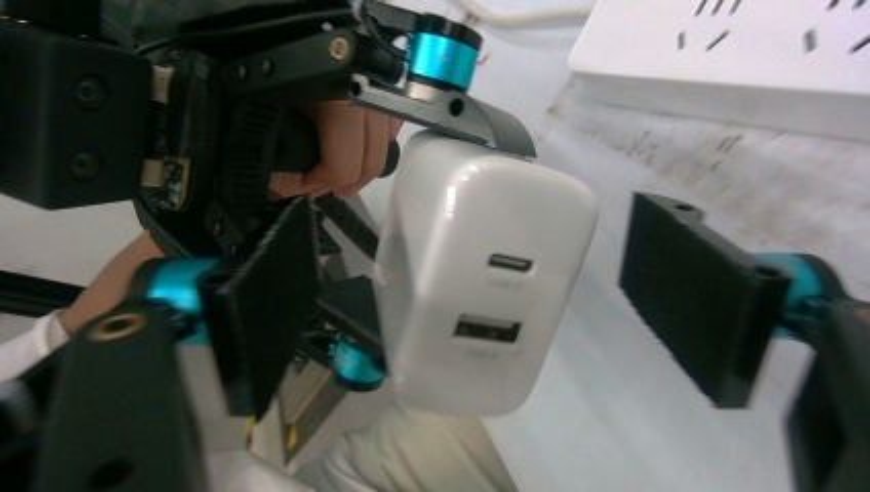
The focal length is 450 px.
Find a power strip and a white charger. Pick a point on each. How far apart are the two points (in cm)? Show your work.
Power strip: pixel (754, 62), depth ≈ 14.7 cm
White charger: pixel (487, 230), depth ≈ 7.4 cm
Difference across the image ≈ 11.4 cm
Depth difference = 14.7 - 7.4 = 7.3 cm
Straight-line distance = sqrt(difference across the image^2 + depth difference^2) = sqrt(11.4^2 + 7.3^2) = 13.5 cm
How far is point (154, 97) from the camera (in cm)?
13.5
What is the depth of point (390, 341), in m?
0.09
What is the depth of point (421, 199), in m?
0.08
